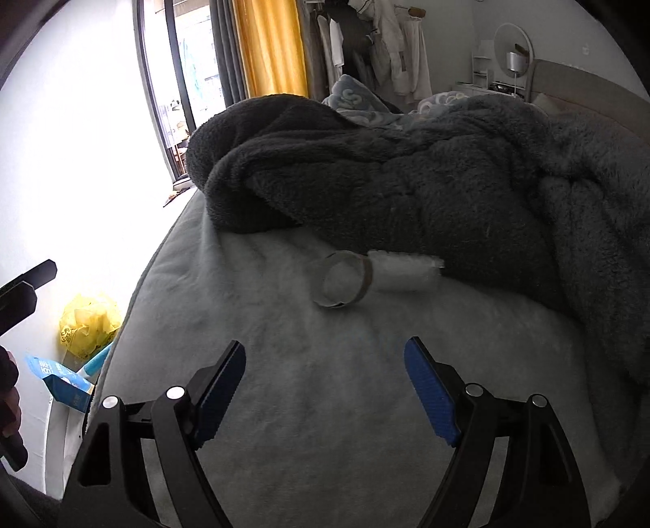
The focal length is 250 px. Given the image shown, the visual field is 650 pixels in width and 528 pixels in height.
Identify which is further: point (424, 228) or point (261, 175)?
point (261, 175)

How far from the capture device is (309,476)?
10.8cm

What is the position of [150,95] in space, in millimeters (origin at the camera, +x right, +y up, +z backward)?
(-1515, 1556, -1339)

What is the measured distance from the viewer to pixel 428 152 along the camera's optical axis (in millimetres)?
251

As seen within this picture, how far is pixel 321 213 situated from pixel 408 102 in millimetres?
1985

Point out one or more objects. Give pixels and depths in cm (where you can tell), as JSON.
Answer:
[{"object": "crushed clear plastic cup", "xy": [345, 280]}, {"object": "dark grey fleece blanket", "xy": [406, 170], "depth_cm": 24.5}, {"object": "yellow bag", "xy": [87, 321]}, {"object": "blue packet", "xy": [60, 381]}, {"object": "pale grey bed", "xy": [325, 405], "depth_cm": 14.5}]

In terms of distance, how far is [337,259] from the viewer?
0.20 metres

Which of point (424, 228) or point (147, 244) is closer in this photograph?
point (424, 228)

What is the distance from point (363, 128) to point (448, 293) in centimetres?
31.9

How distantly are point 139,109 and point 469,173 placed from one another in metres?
2.34

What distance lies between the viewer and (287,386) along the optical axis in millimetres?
157

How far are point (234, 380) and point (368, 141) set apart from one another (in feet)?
0.96

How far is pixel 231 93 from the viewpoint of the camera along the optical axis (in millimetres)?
1356

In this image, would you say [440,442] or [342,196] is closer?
[440,442]

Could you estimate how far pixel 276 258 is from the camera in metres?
0.28

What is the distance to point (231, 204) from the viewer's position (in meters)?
0.28

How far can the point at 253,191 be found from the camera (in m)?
0.27

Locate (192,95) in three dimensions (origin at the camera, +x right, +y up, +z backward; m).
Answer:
(-1.159, 1.559, -1.535)
